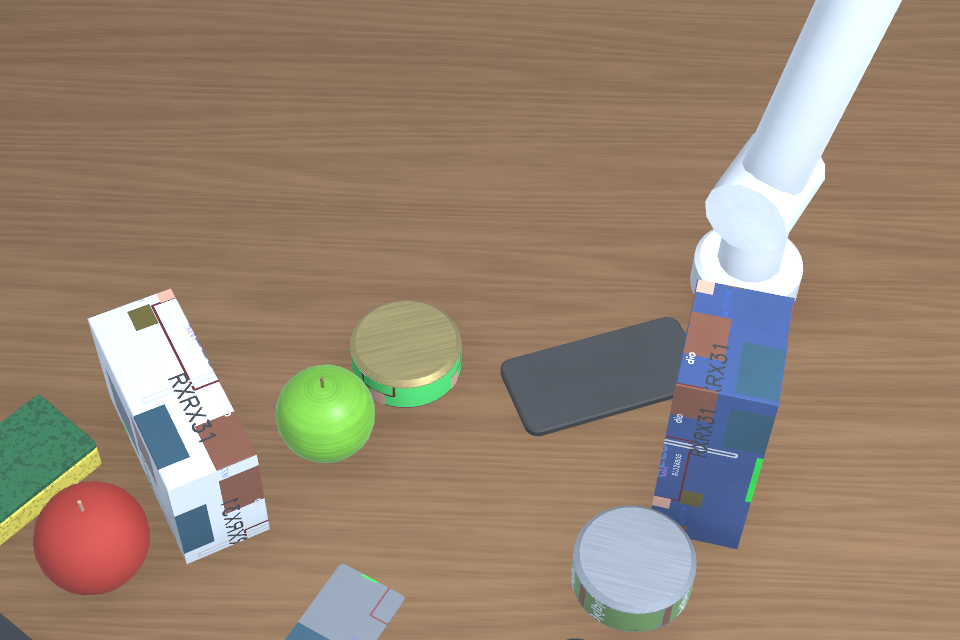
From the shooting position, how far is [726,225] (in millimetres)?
1150

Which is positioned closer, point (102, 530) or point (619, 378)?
point (102, 530)

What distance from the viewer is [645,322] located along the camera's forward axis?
1206 mm

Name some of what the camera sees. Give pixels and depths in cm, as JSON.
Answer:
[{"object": "can", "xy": [406, 353], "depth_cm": 114.8}]

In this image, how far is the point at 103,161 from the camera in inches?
51.98

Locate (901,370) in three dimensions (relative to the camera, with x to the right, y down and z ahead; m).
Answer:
(0.331, 0.040, 1.190)

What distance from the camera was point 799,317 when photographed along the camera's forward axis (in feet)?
4.010

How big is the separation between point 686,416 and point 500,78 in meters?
0.517

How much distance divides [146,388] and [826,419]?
0.509m

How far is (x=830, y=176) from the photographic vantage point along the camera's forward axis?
1.324 metres

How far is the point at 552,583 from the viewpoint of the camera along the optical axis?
1.066 m

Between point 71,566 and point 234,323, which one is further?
point 234,323

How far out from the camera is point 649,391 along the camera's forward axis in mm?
1163

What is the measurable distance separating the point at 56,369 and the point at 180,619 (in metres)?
0.247

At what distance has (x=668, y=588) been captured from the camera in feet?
3.363

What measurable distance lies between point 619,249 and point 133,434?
0.430 m

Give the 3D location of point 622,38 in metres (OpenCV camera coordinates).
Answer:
(0.135, -0.267, 1.435)

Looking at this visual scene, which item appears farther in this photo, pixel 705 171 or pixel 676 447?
pixel 705 171
